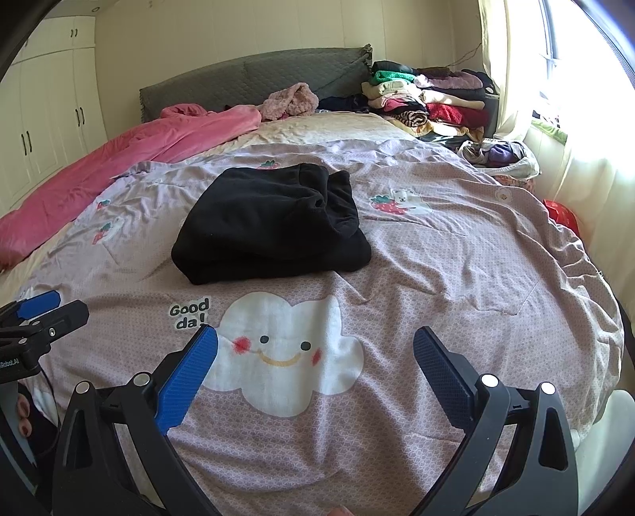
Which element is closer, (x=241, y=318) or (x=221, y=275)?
(x=241, y=318)

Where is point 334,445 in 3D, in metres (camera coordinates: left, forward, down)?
(-0.012, 0.125, 0.120)

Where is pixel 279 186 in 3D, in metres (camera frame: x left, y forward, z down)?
(0.044, 0.289, -0.091)

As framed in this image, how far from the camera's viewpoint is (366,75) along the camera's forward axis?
1579 mm

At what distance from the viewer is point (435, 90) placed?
49.18 inches

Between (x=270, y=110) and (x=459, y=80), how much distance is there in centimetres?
140.3

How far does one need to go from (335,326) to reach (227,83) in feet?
7.339

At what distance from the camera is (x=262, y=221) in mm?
229

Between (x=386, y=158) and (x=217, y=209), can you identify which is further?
(x=386, y=158)

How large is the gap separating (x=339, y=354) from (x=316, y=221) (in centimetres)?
11.2

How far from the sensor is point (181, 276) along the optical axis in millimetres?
250

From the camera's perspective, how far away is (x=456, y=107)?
1231mm

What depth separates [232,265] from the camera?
227 millimetres

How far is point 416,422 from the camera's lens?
4.84 inches

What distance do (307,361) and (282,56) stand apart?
2264 mm

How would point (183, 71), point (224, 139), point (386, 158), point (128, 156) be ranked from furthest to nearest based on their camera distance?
point (183, 71) → point (224, 139) → point (128, 156) → point (386, 158)

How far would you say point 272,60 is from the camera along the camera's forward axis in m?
1.511

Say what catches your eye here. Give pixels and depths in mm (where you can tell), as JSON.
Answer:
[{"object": "curtained window", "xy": [575, 118]}, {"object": "grey headboard", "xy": [253, 79], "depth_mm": 1586}]
